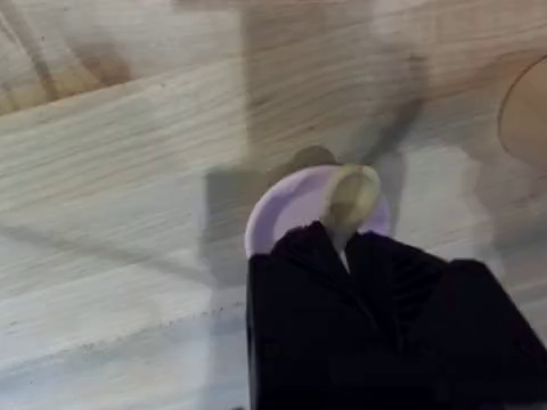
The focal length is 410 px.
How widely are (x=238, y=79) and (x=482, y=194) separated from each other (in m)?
0.15

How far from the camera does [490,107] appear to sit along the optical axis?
0.22 metres

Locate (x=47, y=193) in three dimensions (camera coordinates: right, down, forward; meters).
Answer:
(-0.109, -0.006, 0.193)

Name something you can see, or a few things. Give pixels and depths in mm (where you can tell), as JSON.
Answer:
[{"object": "wooden spoon", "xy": [351, 195]}, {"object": "plate", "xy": [287, 207], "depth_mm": 216}]

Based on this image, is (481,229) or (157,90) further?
(481,229)

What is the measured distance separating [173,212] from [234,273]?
0.171 feet

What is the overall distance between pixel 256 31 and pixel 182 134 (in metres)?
0.06

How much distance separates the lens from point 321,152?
8.42 inches

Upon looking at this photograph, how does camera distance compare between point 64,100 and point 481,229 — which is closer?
point 64,100

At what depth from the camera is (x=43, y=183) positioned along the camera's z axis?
191 millimetres

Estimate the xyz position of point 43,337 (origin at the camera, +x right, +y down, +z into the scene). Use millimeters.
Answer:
(-132, 76, 229)

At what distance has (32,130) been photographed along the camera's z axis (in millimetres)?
180

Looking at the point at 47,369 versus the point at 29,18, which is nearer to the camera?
the point at 29,18

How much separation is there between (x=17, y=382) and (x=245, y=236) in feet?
0.55

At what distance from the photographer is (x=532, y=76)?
21.2 centimetres

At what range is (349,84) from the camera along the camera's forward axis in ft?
0.66

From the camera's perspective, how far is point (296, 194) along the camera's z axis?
0.21m

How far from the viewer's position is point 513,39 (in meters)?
0.21
